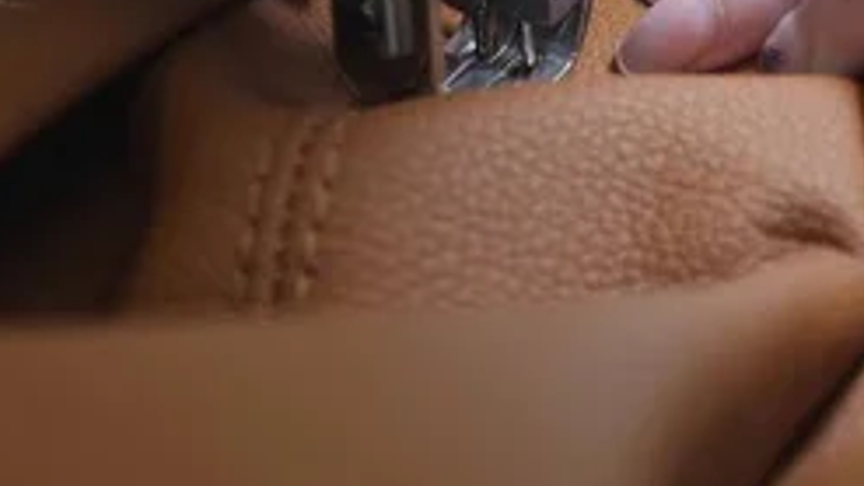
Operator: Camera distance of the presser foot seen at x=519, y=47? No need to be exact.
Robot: About 48 centimetres.
